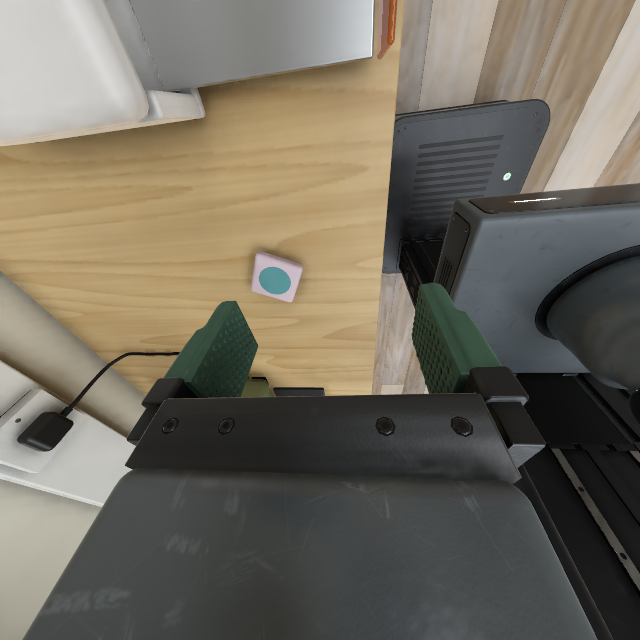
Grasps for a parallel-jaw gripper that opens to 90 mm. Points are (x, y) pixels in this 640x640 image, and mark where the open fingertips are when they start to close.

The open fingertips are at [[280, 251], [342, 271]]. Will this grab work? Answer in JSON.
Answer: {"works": false, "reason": "slips"}

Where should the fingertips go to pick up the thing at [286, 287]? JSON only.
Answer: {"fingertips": [[246, 266], [306, 285]]}

